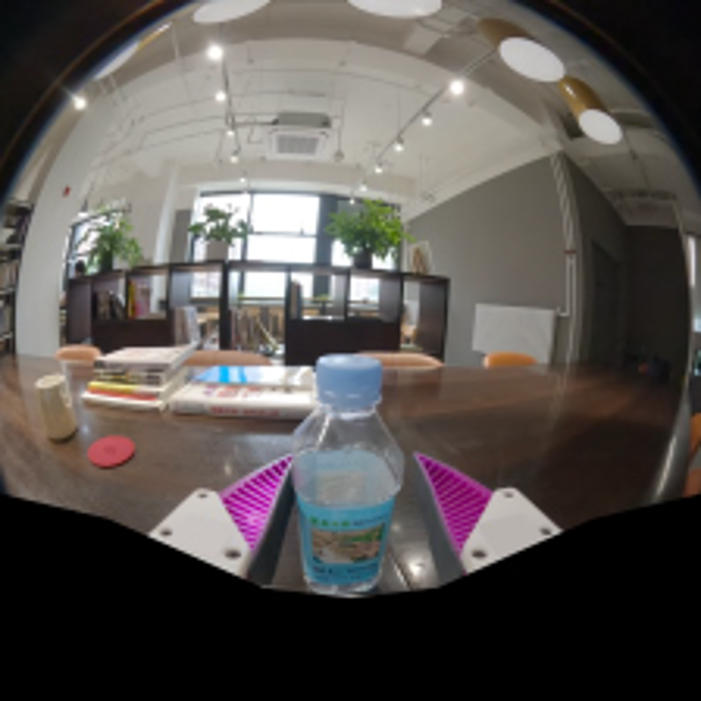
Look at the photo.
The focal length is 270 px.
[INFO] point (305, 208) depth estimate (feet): 19
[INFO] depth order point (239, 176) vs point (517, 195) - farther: point (239, 176)
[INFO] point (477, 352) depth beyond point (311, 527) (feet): 12
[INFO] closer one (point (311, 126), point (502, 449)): point (502, 449)
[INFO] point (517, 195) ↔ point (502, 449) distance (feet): 13
